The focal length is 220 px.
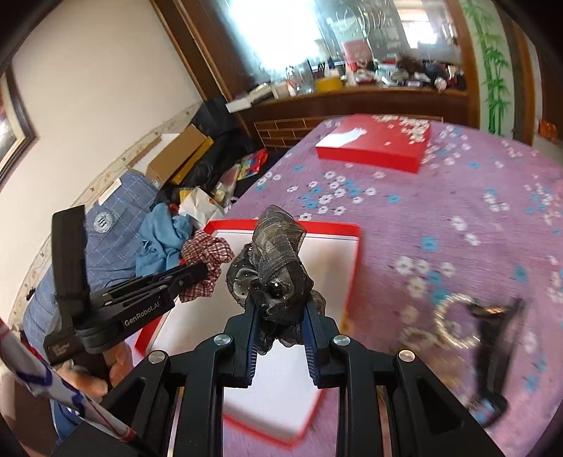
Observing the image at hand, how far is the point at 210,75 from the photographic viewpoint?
1.078m

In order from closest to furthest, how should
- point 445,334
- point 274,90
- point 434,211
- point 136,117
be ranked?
point 445,334
point 434,211
point 274,90
point 136,117

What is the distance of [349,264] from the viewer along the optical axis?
259 millimetres

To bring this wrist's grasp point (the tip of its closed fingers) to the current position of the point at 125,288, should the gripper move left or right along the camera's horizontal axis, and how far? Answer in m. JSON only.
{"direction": "left", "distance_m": 0.155}

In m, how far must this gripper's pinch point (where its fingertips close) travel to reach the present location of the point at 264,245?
0.036

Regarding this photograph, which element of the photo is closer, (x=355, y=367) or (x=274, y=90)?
(x=355, y=367)

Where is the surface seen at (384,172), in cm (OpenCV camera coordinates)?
(20.7, -13.7, 36.7)

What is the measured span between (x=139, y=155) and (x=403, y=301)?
62.07 inches

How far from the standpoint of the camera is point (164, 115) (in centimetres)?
122.8

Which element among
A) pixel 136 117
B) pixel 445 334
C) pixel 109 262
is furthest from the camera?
pixel 136 117

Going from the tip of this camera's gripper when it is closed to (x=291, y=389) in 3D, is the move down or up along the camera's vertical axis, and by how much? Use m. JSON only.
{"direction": "down", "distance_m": 0.113}

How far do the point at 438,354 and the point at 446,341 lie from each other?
0.015 meters

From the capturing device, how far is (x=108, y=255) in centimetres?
95.5

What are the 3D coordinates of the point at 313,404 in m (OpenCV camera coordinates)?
(0.032, 0.147, 0.154)

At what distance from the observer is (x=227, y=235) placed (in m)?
0.376

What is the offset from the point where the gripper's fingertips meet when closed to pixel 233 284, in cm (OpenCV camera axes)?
(-3.3, -0.7, 2.2)

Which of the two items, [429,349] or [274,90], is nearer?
[429,349]

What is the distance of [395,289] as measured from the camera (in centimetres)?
22.0

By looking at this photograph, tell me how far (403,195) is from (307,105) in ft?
2.364

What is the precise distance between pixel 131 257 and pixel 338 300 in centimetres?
120.9

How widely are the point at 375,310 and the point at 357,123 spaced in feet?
1.602

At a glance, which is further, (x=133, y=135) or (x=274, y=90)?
(x=133, y=135)

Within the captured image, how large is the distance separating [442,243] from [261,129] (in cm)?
114.7

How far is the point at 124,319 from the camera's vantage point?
0.364 feet

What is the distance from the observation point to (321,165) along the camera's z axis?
0.457 m

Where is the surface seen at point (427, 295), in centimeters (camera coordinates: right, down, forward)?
(17.0, 6.0, 19.8)

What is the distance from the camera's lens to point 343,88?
65.1 centimetres
